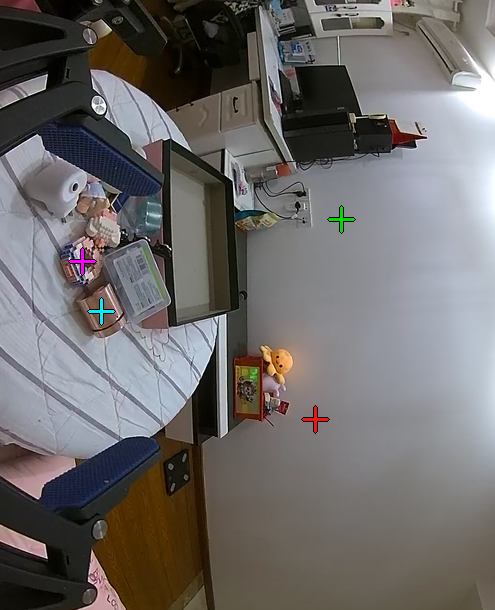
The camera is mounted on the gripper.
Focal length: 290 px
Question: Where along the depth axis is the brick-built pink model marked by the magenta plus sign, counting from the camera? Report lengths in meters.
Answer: It's about 0.29 metres away.

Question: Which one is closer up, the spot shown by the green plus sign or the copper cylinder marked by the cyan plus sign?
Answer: That's the copper cylinder marked by the cyan plus sign.

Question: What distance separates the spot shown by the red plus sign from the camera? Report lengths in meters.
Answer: Maybe 1.52 metres.

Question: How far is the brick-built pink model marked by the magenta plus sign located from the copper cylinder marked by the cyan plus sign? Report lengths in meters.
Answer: About 0.06 metres apart.

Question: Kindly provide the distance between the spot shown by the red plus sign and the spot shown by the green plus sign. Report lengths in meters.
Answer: Just about 1.15 metres.

